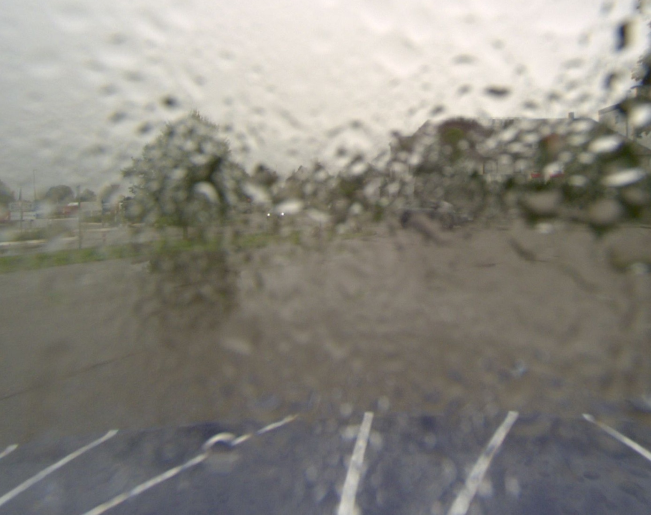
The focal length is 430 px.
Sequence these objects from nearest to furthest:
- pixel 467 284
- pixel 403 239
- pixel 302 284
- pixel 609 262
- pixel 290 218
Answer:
pixel 467 284, pixel 302 284, pixel 609 262, pixel 403 239, pixel 290 218

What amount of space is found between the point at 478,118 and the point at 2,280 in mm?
55555

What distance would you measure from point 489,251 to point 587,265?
3.03 meters

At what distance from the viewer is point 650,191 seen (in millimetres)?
27248

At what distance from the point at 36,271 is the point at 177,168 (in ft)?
30.4

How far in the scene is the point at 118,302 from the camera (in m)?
7.60

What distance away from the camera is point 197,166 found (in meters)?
18.1

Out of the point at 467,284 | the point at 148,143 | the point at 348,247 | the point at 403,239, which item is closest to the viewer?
the point at 467,284

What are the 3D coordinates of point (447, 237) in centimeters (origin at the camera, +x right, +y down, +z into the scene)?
(490, -80, 1651)

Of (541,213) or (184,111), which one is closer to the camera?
(184,111)

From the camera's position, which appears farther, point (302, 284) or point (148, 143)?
point (148, 143)

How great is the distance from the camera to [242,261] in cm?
1167

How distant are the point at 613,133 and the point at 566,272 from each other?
57560 millimetres

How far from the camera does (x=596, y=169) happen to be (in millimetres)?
29893

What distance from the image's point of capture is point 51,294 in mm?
8490

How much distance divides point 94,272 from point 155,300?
154 inches

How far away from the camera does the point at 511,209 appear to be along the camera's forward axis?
103 feet

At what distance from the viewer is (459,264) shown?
10.00 meters

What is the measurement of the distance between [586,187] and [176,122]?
27.5 metres

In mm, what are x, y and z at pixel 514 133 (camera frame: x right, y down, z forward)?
(25239, -16400, 52811)

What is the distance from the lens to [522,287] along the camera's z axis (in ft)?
23.9

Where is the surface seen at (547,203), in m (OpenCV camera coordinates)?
(16.73, -4.02, 30.15)

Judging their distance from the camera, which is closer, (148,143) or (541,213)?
(148,143)
